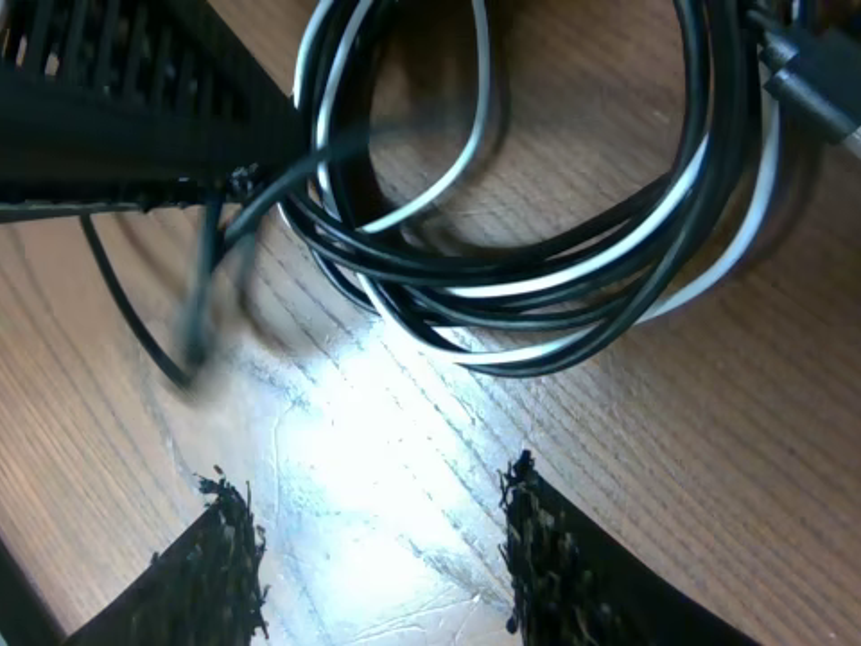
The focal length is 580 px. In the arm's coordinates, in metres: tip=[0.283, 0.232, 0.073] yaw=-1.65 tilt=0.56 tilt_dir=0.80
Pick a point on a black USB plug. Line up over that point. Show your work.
Black USB plug: pixel (829, 81)
Going straight down, the gripper lands at: (490, 418)
Gap right in the picture ≈ 0.069 m
Gap up in the picture ≈ 0.080 m
Picture right, in the arm's axes = (cos(yaw), sin(yaw)) = (cos(-1.65), sin(-1.65)) = (-0.079, -0.997)
Picture up, in the arm's axes = (-sin(yaw), cos(yaw)) = (0.997, -0.079)
Move = gap right × picture right + gap up × picture up = 0.069 × (-0.079, -0.997) + 0.080 × (0.997, -0.079) = (0.074, -0.075) m
Goal = tip + move = (0.283, 0.232) + (0.074, -0.075) = (0.357, 0.157) m
Distance to move = √(0.074² + (-0.075)²) = 0.105 m
Lined up before the move (within 0.02 m)? 0.105 ≥ 0.02, so no
